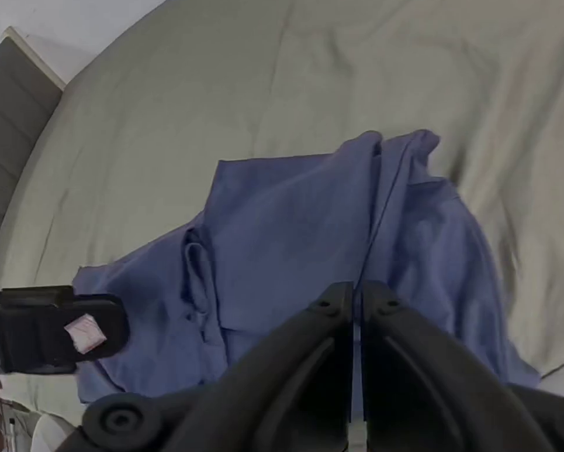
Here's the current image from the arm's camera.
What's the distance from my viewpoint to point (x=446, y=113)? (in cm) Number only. 23.7
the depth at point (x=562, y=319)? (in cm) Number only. 14.5
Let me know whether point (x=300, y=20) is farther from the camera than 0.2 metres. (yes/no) Yes
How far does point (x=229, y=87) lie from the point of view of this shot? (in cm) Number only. 41.4
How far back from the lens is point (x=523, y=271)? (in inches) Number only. 6.6
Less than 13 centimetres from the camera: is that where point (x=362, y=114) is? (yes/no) No
